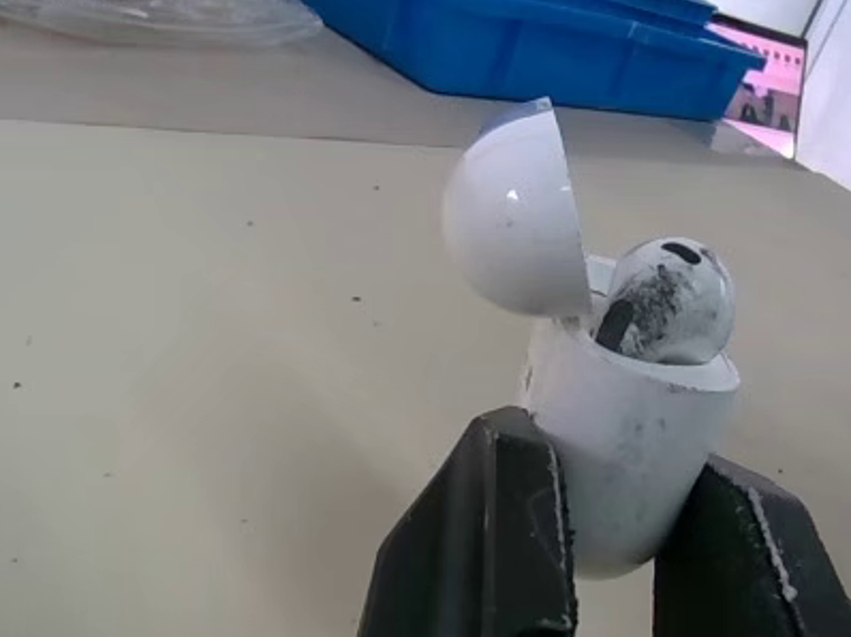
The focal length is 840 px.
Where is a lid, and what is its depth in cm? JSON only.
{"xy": [514, 236], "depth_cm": 7.3}
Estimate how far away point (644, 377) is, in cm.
7.5
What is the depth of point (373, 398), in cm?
21.3
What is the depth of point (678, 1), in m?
0.596
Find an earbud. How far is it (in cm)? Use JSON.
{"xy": [670, 300], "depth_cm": 7.6}
